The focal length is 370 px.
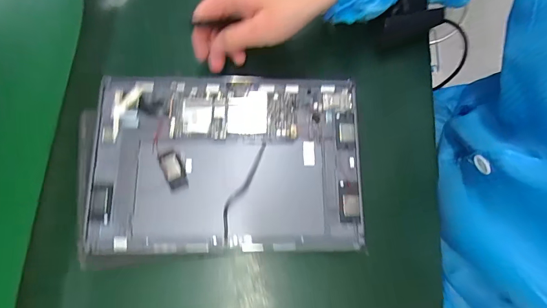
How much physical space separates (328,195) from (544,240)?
0.170 m

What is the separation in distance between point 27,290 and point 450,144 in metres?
0.459

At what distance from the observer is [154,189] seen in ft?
1.137

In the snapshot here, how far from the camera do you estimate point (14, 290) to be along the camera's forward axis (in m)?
0.806

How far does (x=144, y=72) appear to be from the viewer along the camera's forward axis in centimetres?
39.7

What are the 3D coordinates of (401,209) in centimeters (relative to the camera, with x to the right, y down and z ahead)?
(17.6, 7.7, 50.7)

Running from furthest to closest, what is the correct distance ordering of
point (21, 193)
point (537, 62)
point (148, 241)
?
point (21, 193)
point (148, 241)
point (537, 62)

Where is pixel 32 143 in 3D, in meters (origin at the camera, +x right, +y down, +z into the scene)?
(-0.510, -0.021, 0.778)

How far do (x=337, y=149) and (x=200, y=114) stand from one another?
0.463 feet

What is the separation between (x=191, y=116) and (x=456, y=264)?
317mm

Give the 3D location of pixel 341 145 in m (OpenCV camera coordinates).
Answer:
(0.067, -0.009, 0.367)

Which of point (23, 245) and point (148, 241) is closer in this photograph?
point (148, 241)

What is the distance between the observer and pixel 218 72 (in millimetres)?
378

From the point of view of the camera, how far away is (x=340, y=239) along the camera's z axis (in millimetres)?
339

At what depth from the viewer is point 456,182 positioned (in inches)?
15.88

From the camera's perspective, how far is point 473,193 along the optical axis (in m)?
0.377

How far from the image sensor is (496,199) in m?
0.333

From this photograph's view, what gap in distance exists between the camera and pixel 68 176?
1.205 feet

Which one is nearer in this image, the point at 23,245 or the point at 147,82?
the point at 147,82

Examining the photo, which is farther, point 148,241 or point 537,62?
point 148,241

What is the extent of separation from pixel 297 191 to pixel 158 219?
0.133 meters

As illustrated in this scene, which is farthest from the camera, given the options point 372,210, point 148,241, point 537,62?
point 372,210

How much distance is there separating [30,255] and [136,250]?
0.348 ft
